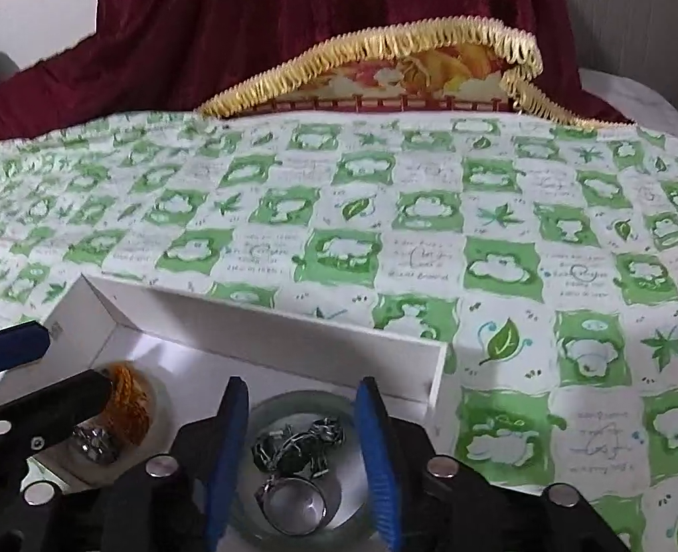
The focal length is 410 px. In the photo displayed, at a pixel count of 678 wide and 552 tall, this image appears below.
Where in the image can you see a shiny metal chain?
(301, 443)

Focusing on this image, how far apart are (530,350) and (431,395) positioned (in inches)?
3.20

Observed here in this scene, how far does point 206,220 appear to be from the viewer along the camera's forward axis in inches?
10.93

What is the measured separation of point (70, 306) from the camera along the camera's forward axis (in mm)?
180

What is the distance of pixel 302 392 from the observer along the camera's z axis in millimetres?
166

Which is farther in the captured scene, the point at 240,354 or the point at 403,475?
the point at 240,354

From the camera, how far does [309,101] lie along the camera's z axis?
0.395 m

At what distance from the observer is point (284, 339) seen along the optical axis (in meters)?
0.164

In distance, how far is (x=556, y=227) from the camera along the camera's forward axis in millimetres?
233

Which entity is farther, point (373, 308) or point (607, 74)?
point (607, 74)

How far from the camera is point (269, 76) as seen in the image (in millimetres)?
365

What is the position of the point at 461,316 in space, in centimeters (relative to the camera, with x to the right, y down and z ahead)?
(6.1, 2.0, 19.5)

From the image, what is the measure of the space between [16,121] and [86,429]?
0.494 meters

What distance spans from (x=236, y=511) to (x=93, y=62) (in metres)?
0.438

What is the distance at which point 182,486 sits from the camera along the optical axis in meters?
0.068

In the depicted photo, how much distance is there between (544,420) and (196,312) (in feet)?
0.525

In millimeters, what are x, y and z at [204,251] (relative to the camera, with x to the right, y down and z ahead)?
(-86, -16, 251)

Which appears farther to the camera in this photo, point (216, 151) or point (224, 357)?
point (216, 151)
